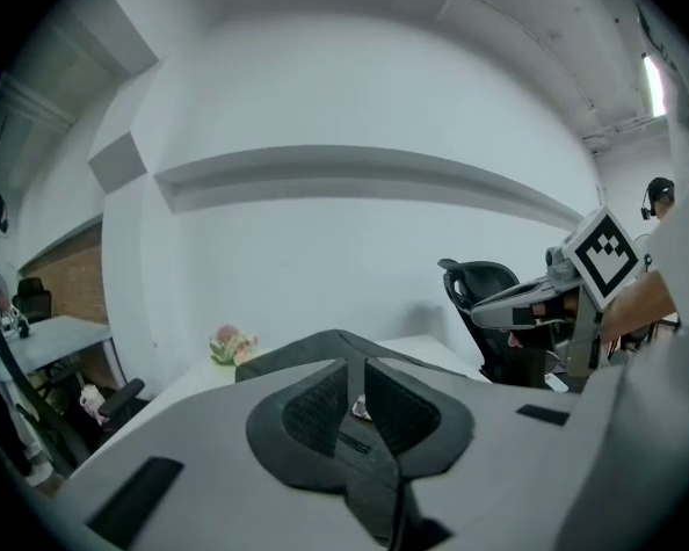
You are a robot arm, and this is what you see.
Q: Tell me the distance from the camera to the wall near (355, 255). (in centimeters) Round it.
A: 75 cm, roughly.
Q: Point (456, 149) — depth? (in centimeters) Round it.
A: 60 cm.
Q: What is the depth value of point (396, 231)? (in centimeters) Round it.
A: Looks like 76 cm.
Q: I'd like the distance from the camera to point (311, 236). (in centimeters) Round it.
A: Depth: 73 cm.
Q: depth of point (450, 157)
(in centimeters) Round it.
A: About 60 cm.
